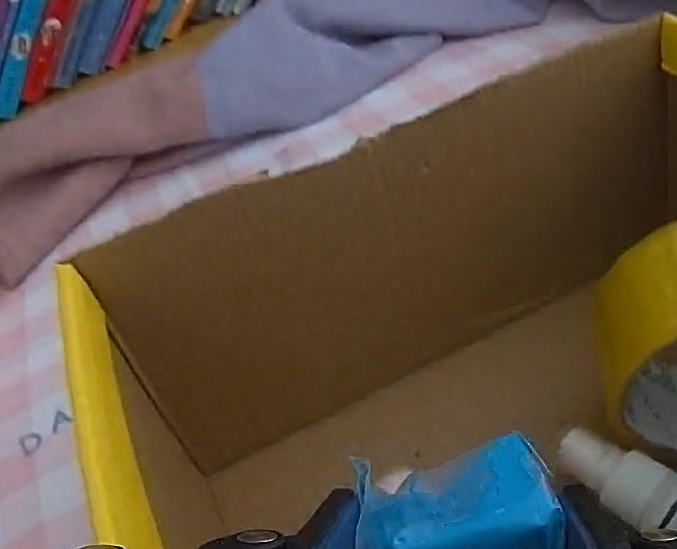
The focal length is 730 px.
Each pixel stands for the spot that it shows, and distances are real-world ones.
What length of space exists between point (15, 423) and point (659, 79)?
1.128 ft

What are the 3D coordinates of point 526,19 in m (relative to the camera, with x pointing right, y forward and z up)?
(0.144, 0.552, 0.208)

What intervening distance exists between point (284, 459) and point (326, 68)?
308 millimetres

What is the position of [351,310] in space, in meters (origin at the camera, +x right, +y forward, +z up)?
(0.005, 0.270, -0.013)

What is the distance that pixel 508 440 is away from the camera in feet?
0.477

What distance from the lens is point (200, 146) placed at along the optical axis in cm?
50.0

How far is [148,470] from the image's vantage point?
0.192m

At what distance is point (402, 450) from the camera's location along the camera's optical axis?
27.5cm

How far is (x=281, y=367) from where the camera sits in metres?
0.273

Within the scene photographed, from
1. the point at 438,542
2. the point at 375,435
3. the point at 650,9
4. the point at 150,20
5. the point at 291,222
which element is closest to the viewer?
the point at 438,542

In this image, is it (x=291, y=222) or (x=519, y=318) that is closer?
(x=291, y=222)

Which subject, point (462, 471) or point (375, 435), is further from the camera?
point (375, 435)

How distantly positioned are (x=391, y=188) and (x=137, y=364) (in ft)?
0.346

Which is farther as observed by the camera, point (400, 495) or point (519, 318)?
point (519, 318)

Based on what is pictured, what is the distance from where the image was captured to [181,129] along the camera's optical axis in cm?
48.3

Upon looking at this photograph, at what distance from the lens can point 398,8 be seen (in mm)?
538

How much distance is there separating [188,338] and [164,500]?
7.0cm

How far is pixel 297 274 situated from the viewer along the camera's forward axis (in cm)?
25.3

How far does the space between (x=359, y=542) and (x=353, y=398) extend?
6.50 inches

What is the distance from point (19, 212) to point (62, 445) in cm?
19.9

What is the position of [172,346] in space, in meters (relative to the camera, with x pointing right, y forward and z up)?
(-0.058, 0.249, -0.024)

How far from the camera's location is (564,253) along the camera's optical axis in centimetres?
29.4

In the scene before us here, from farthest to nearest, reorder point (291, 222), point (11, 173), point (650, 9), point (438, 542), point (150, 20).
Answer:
1. point (150, 20)
2. point (650, 9)
3. point (11, 173)
4. point (291, 222)
5. point (438, 542)
